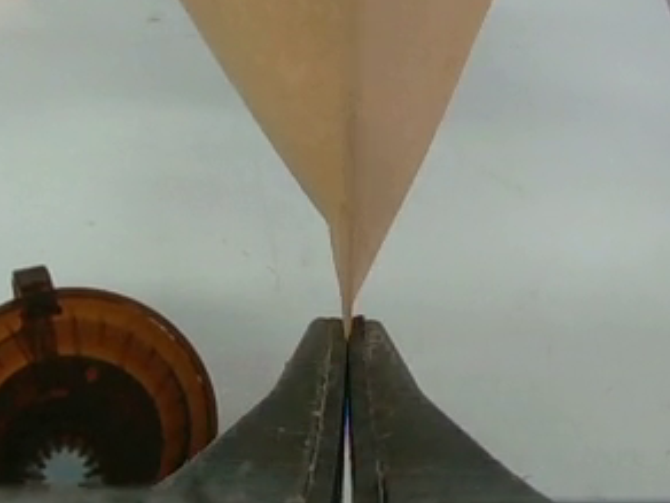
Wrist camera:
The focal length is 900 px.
In this photo, of the spot at (69,375) and the spot at (299,79), the one closer to the camera is the spot at (299,79).
The spot at (143,58) sits 24 inches from the camera.
The distance from the camera to the spot at (310,28) is 6 inches.
By my estimate, the spot at (49,393) is 15 inches from the camera.
